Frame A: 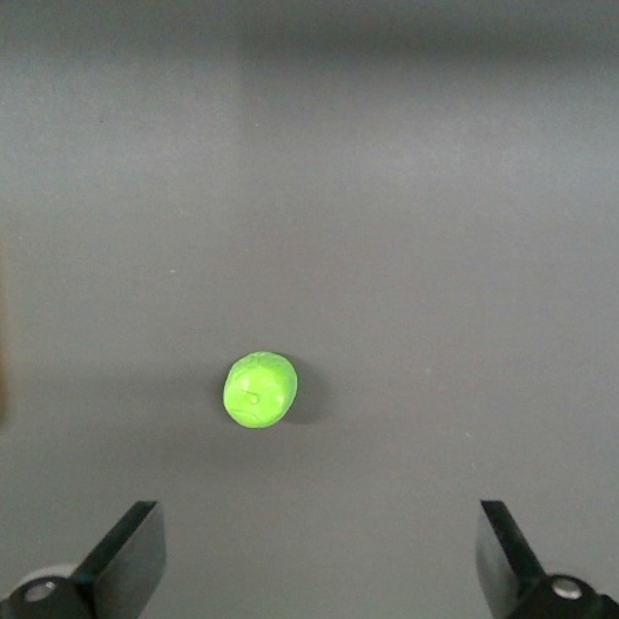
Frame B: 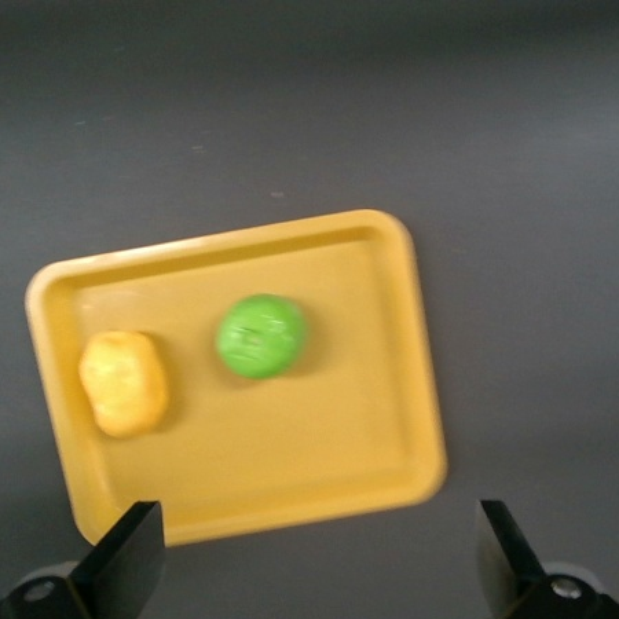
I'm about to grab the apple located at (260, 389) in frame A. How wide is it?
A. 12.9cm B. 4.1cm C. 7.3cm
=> C. 7.3cm
